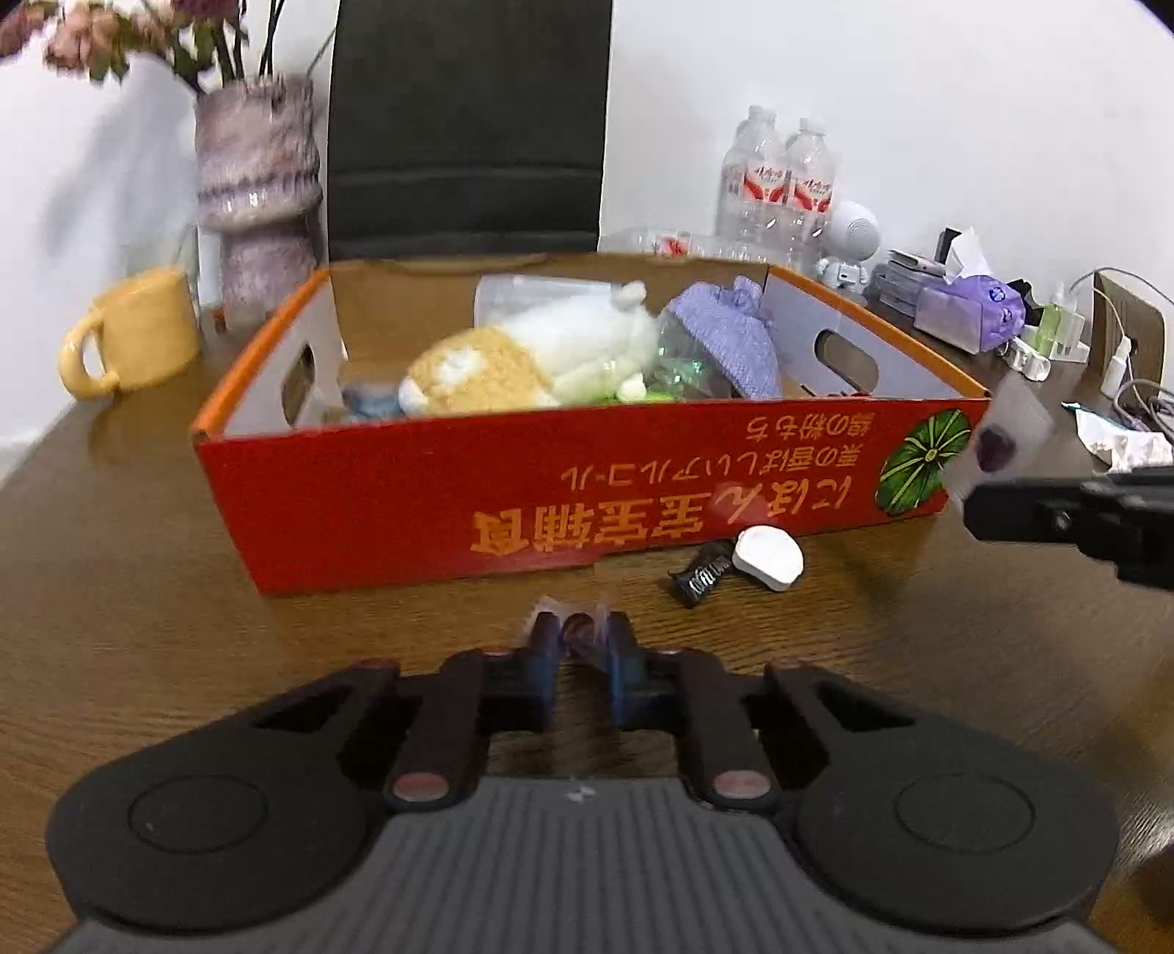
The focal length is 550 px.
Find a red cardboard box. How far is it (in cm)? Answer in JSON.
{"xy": [442, 498], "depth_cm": 17.0}
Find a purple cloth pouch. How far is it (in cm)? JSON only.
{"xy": [719, 316], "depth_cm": 28.7}
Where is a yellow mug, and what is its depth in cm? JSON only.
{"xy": [140, 323], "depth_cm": 30.5}
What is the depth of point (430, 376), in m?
0.21
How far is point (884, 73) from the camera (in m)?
0.49
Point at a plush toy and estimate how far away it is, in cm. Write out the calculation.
Pixel: (585, 349)
Endpoints: (398, 394), (657, 336)
Size in pixels = √((657 - 398)² + (394 - 336)²) = 265 px
True size ≈ 12.0 cm
Depth = focal length · true size / size in pixels = 550 · 12.0 / 265 = 24.9 cm
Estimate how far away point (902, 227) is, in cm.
63.2
